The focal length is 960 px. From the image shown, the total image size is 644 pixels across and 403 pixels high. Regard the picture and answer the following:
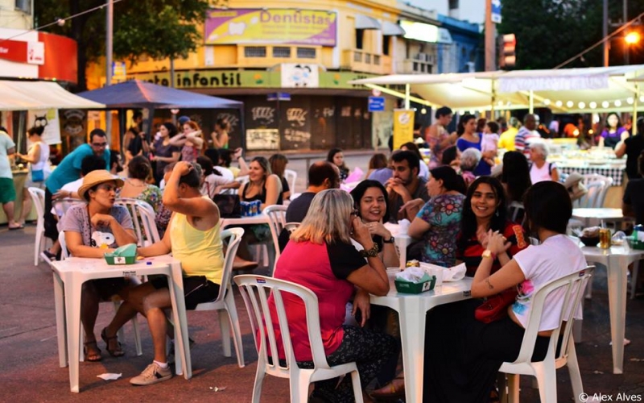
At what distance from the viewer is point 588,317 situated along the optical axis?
318 inches

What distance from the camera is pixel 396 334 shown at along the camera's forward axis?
5531 millimetres

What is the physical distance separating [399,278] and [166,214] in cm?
446

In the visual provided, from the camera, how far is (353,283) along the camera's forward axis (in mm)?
4980

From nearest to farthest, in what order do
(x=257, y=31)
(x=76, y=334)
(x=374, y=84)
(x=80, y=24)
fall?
(x=76, y=334) → (x=374, y=84) → (x=80, y=24) → (x=257, y=31)

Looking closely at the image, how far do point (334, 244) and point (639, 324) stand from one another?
12.6 feet

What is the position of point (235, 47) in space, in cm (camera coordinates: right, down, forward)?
(-391, -696, 4312)

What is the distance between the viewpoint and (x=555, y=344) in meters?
4.92

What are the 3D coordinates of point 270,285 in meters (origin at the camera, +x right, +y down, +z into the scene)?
(-0.26, 0.42, 4.82)

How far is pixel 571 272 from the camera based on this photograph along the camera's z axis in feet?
16.1

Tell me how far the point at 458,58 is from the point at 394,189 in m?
53.4

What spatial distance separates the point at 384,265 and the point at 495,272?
0.68 m

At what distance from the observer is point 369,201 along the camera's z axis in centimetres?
646

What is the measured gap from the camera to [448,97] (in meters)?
21.7

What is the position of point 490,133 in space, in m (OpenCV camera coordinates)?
(2.81, -1.13, 15.93)

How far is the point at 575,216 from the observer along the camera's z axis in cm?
935

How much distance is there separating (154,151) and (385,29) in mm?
33105

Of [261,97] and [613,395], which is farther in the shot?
[261,97]

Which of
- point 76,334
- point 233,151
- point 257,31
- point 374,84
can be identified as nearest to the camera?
point 76,334

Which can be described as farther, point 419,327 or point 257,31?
point 257,31

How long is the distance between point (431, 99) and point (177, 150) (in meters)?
8.13

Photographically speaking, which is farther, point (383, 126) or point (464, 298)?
point (383, 126)

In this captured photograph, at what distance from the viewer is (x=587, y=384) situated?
6035 mm
